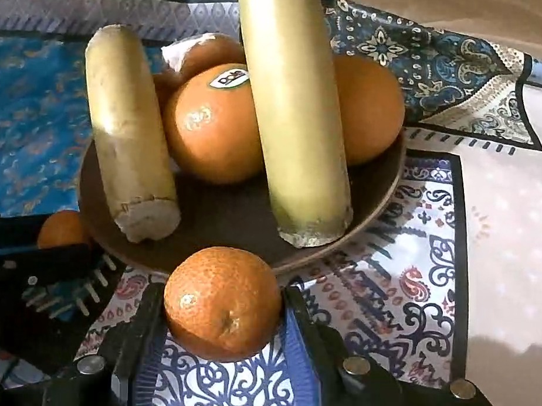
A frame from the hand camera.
sensor-to-orange at pixel [222, 296] distance: 9.8 cm
sensor-to-sticker distance: 16.5 cm
sensor-to-dark brown plate distance: 18.8 cm
